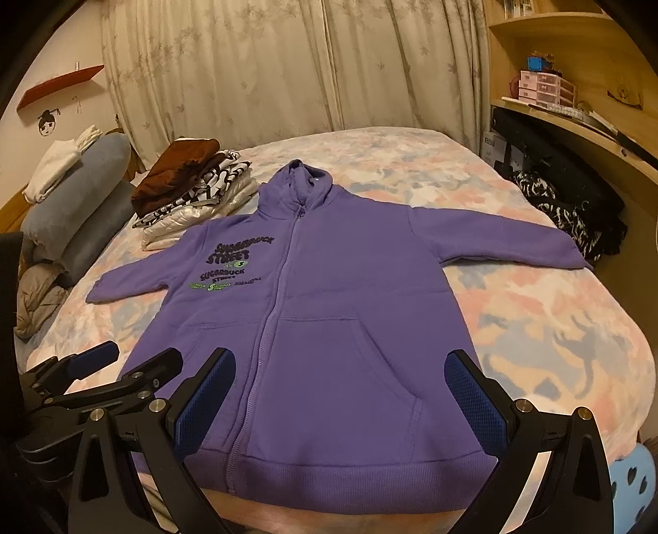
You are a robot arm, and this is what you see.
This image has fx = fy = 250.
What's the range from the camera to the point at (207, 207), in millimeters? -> 567
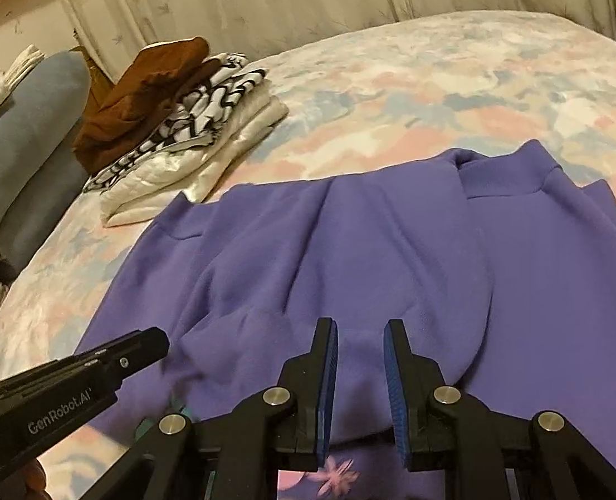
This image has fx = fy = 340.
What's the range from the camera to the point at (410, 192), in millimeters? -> 284
